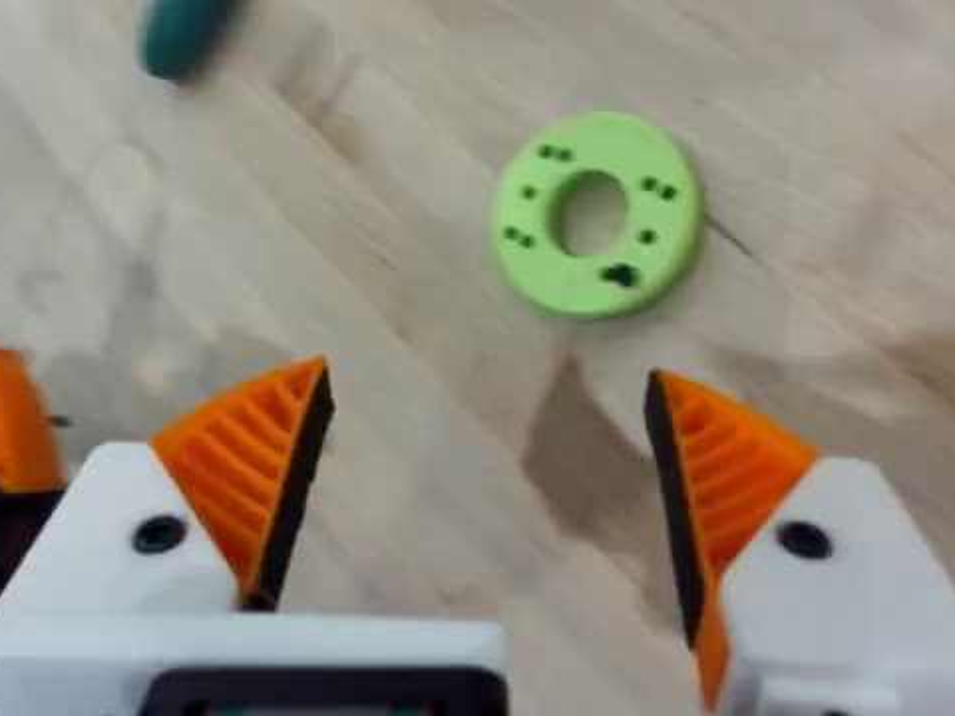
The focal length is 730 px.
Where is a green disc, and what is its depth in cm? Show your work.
Pixel: (589, 287)
Endpoints: (521, 292), (671, 141)
Span in the image = √((671 − 521)² + (292 − 141)²) = 213 px
Real span ≈ 8.8 cm
Depth = focal length × real span ÷ span in the image = 730 × 8.8 ÷ 213 = 30.2 cm
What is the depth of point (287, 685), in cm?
10.8
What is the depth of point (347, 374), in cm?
38.6
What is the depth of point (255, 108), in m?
0.420
